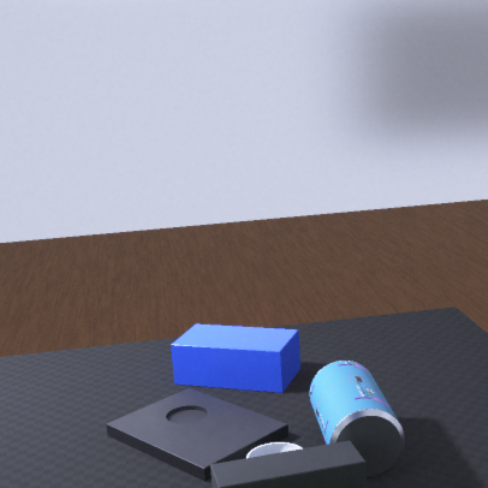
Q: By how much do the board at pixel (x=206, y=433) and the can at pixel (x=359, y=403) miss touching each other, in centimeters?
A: 2.8 cm
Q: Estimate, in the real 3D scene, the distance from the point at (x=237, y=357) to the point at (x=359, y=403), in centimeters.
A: 22.7 cm
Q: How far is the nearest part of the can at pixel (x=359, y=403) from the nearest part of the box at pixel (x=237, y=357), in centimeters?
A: 8.3 cm
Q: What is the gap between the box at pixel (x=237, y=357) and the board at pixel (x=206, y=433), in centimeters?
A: 3.3 cm
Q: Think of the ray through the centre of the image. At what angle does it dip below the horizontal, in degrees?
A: 14°
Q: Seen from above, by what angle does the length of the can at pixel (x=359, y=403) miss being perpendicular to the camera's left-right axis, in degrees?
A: 3°
